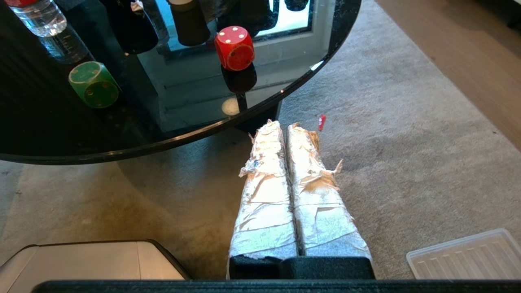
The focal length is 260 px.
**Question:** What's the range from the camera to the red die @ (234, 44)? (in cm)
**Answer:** 36.0 centimetres.

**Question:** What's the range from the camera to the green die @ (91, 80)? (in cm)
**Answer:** 34.3 centimetres.

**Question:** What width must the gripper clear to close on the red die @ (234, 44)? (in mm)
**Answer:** 52 millimetres.

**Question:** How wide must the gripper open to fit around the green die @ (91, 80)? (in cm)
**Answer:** 4.9 centimetres.

